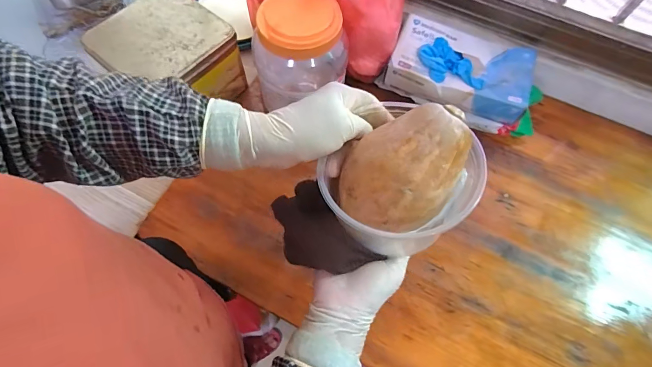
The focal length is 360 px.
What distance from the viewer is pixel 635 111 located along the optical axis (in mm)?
623

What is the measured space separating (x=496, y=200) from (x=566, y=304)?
0.571 ft

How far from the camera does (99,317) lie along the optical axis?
0.188 m

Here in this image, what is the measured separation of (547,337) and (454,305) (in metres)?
0.130

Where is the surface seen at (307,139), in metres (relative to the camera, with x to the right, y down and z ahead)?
(-0.015, -0.035, 0.288)

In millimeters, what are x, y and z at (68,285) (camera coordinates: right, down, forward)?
(-130, 51, 182)

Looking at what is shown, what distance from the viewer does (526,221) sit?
572 mm

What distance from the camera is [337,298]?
1.053 feet

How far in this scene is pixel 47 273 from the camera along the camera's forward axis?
178 millimetres

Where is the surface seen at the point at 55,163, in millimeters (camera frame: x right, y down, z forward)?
(-203, -15, 272)

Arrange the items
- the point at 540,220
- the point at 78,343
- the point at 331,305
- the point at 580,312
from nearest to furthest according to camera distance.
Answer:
the point at 78,343 < the point at 331,305 < the point at 580,312 < the point at 540,220

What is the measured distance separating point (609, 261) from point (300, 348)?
51.9 cm

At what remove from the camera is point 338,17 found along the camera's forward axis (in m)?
0.484

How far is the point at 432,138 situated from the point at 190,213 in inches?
16.57

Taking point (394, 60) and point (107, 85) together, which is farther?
point (394, 60)

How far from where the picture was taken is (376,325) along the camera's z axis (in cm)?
49.7

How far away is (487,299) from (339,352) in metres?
0.315

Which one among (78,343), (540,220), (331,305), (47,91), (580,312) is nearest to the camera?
(78,343)

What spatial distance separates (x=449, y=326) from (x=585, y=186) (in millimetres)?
338

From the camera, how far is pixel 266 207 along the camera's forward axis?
575 millimetres

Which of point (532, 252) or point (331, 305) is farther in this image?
point (532, 252)

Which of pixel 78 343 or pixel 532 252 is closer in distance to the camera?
pixel 78 343

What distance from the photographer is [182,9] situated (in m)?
0.585
